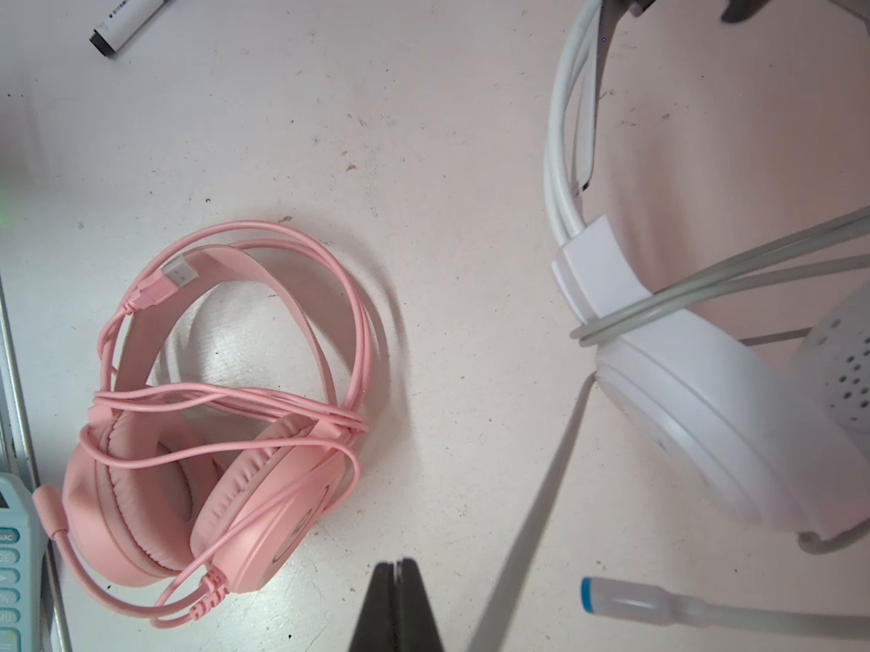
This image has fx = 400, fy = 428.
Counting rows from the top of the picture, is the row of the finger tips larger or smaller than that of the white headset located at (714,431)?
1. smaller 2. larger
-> 2
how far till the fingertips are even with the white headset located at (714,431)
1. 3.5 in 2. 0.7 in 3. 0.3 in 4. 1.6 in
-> 4
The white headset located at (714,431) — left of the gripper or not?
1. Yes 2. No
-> 2
